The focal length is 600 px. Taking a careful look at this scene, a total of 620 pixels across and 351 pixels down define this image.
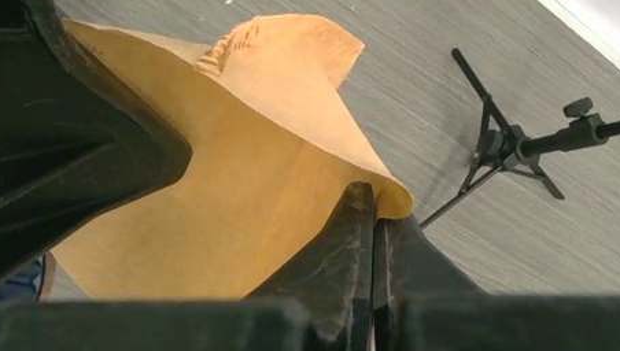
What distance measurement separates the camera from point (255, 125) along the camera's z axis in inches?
5.81

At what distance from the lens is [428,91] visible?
545 mm

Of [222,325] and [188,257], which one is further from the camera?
[188,257]

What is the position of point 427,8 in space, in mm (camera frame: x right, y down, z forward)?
(114, -161, 555)

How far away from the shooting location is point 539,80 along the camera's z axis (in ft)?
1.960

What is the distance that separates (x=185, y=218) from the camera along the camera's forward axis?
0.164 meters

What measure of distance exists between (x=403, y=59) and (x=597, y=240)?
0.287 m

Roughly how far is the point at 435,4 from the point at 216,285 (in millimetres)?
467

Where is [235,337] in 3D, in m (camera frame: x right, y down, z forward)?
(-0.004, 0.009, 0.034)

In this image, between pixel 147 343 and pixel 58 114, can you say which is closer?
pixel 147 343

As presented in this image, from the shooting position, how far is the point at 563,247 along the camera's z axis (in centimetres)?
58.5

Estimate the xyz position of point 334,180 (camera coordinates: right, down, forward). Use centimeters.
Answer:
(0.6, 0.1, 14.0)

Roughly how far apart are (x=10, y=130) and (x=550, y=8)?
617 millimetres

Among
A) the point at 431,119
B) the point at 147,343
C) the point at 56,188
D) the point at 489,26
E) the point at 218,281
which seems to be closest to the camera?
the point at 147,343

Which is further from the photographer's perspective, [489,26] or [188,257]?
[489,26]

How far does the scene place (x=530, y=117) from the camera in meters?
0.587

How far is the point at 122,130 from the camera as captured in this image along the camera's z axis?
138mm

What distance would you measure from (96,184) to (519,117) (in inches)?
20.19

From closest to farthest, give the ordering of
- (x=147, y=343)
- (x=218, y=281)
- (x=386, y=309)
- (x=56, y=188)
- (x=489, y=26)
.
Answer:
1. (x=147, y=343)
2. (x=386, y=309)
3. (x=56, y=188)
4. (x=218, y=281)
5. (x=489, y=26)

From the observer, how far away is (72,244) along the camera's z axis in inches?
7.20

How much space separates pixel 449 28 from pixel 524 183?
0.172 m

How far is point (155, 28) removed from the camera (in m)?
0.461

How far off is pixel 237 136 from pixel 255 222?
2.2 centimetres
